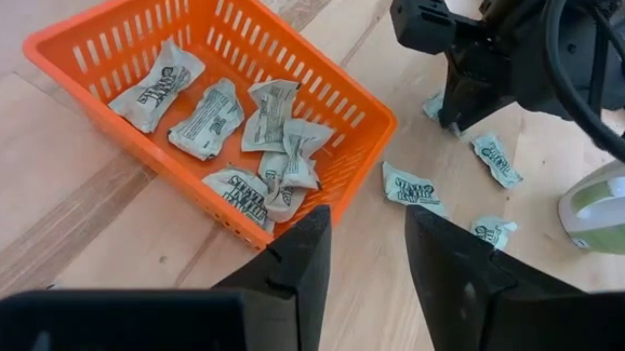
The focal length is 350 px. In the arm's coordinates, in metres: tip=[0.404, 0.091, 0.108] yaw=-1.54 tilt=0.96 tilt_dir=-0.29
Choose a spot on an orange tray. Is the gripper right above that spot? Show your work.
Orange tray: pixel (96, 50)
Spot straight below the gripper: (269, 284)
Gap right in the picture: about -0.109 m
Gap up in the picture: about 0.093 m
Picture right, in the arm's axes = (cos(yaw), sin(yaw)) = (cos(-1.54), sin(-1.54)) = (0.031, -1.000)
Picture up, in the arm's axes = (-sin(yaw), cos(yaw)) = (1.000, 0.031)
Move = gap right * picture right + gap up * picture up = -0.109 * (0.031, -1.000) + 0.093 * (1.000, 0.031) = (0.090, 0.112) m
Goal = tip + move = (0.404, 0.091) + (0.090, 0.112) = (0.494, 0.203) m
Length of the move = sqrt(0.090^2 + 0.112^2) = 0.144 m
Lined up (within 0.02 m)? 0.144 >= 0.02, so no
